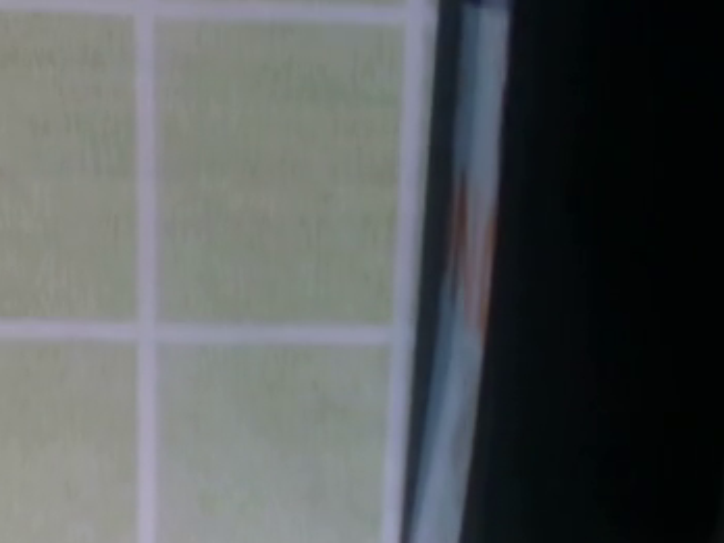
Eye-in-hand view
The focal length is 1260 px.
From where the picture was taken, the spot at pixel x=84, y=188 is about 19.1 centimeters away.
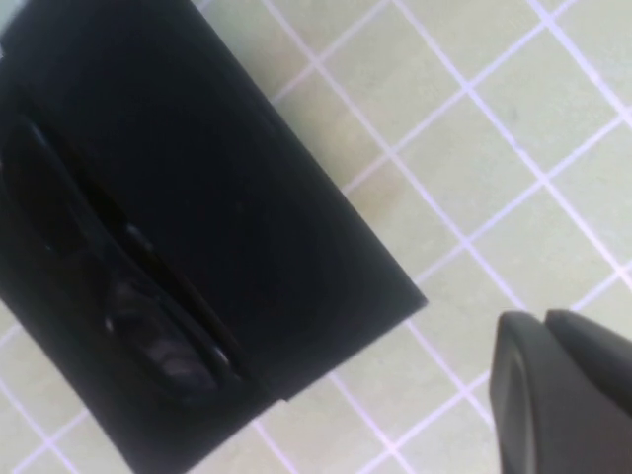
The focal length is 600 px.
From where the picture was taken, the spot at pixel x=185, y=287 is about 21.7 centimeters away.
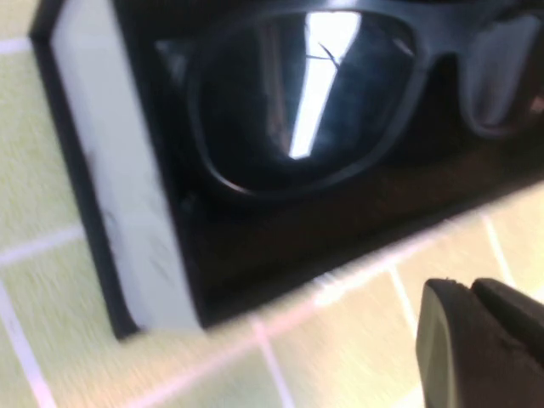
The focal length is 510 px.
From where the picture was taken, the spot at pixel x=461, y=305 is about 9.5 centimeters away.
